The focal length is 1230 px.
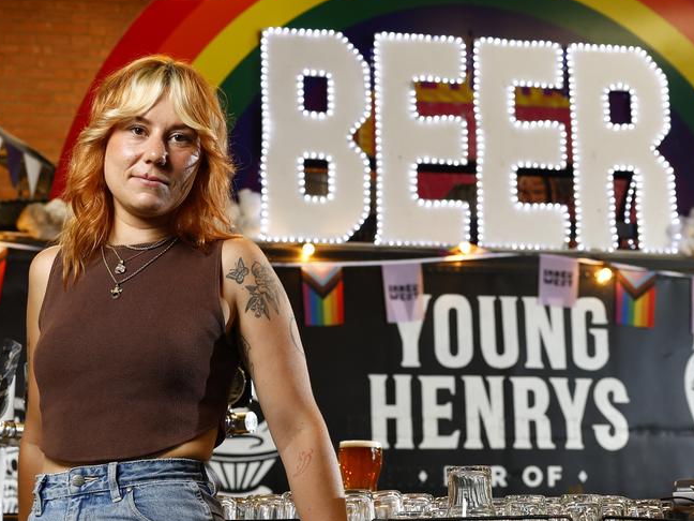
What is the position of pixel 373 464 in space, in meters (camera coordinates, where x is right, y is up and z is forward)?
(0.05, -0.38, 2.29)

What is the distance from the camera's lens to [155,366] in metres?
1.70

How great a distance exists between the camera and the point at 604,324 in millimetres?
6289

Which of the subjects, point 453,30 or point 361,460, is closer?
point 361,460

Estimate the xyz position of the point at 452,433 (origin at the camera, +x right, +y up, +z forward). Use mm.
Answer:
(516, -847, 6046)

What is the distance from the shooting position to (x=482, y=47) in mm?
6453

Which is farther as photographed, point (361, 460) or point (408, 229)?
point (408, 229)

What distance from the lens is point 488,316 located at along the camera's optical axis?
6163 millimetres

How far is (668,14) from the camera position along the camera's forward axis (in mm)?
6725

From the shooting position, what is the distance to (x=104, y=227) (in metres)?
1.91

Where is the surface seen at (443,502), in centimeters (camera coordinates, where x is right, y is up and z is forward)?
(16, -40, 206)

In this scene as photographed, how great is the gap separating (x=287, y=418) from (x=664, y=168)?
16.6 ft

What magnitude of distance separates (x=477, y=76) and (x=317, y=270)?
1362 mm

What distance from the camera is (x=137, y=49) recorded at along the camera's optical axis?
19.6 feet

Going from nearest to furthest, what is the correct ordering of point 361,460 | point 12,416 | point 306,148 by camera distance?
point 361,460, point 12,416, point 306,148

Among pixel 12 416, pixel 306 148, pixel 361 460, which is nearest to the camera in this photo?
pixel 361 460

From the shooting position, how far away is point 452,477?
194cm

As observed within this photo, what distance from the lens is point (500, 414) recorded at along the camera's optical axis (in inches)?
241

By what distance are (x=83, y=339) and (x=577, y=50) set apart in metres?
5.21

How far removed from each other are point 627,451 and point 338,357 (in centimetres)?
154

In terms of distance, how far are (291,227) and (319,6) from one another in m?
1.18

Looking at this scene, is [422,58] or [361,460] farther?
[422,58]

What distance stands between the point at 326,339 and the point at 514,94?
1.64 m
